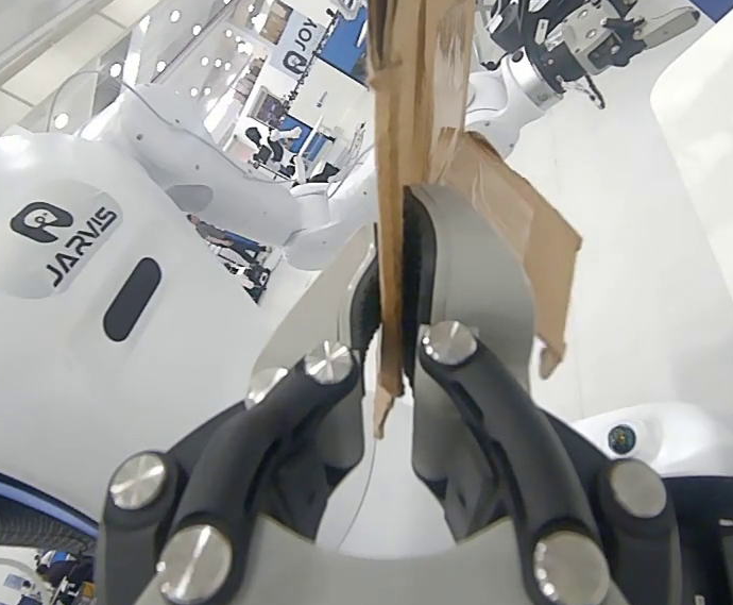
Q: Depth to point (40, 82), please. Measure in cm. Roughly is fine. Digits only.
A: 471
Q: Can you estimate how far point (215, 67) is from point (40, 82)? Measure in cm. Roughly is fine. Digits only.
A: 207
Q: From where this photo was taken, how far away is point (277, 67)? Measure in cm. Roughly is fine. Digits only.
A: 554
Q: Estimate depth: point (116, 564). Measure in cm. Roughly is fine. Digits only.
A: 7
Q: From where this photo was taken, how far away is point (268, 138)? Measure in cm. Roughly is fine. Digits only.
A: 545
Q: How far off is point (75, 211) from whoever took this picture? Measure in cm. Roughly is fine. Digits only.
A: 35
